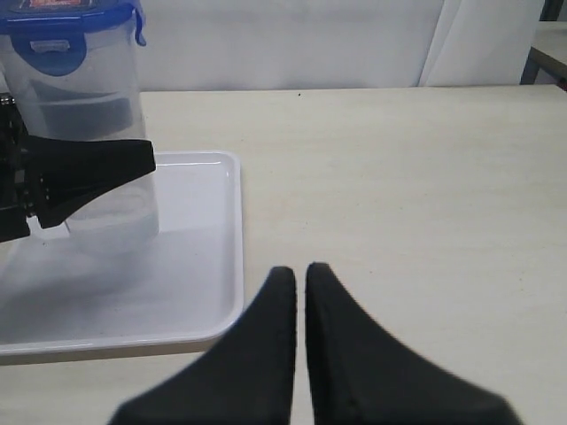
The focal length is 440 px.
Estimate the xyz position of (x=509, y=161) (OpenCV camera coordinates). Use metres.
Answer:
(0.286, -0.042, 0.555)

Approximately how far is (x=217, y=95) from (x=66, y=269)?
1.344ft

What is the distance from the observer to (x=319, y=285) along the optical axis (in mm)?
100

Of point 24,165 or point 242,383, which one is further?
point 24,165

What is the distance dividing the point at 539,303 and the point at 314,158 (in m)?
0.29

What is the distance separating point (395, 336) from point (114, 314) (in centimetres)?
21.6

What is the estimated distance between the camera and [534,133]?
0.62 m

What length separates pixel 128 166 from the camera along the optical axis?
0.920 ft

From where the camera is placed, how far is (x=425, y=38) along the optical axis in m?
0.71

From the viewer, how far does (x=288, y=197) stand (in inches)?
18.79

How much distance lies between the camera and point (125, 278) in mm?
372

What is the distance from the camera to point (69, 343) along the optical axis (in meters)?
0.31

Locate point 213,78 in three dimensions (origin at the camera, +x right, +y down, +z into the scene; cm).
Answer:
(-11.1, -18.8, 70.8)

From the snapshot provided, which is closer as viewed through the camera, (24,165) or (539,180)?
(24,165)

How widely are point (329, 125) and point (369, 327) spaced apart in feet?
1.85

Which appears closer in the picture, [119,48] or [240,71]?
[119,48]

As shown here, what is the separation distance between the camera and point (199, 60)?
68.7cm

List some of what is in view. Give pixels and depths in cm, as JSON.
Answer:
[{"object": "container", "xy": [88, 115], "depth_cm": 26.2}, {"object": "tray", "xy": [196, 292], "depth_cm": 36.0}]
